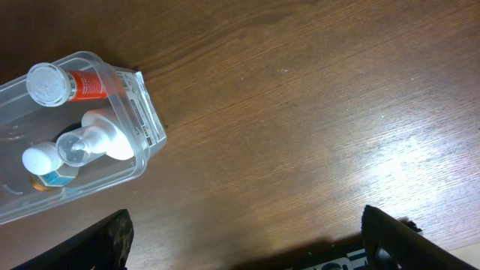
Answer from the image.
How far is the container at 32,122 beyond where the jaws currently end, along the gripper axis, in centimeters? 25.7 centimeters forward.
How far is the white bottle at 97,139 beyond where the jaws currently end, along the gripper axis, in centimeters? 12.3 centimeters forward.
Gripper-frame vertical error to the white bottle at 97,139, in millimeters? Shift 24 millimeters down.
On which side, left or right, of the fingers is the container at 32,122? Confirmed: left.
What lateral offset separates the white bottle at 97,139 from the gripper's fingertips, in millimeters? Probably 127 millimeters left.
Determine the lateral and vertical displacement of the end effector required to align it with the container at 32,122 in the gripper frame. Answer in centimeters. It's 30.6 centimeters left and 6.1 centimeters down in the gripper's frame.
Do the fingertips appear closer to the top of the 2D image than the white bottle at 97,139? No.
